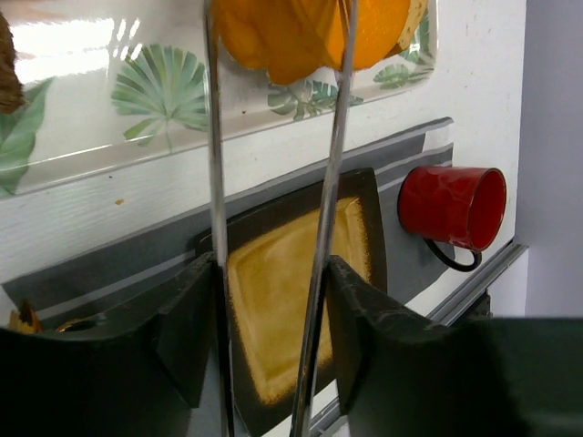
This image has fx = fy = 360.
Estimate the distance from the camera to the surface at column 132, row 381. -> 6.4 cm or so.
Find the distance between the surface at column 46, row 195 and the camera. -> Roughly 19.9 cm from the viewpoint.
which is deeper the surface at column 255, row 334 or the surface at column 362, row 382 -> Farther: the surface at column 255, row 334
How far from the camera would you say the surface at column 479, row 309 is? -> 61.3 cm, roughly.
